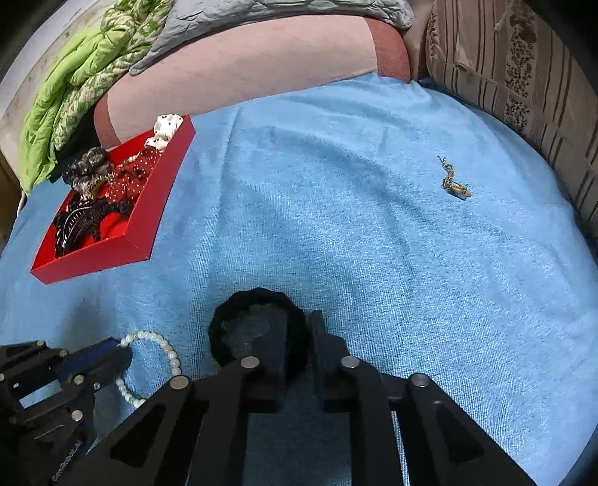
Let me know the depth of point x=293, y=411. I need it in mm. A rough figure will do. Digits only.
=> 96
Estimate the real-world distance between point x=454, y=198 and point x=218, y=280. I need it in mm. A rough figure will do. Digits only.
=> 196
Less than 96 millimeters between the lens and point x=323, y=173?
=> No
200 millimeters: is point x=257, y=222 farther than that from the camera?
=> No
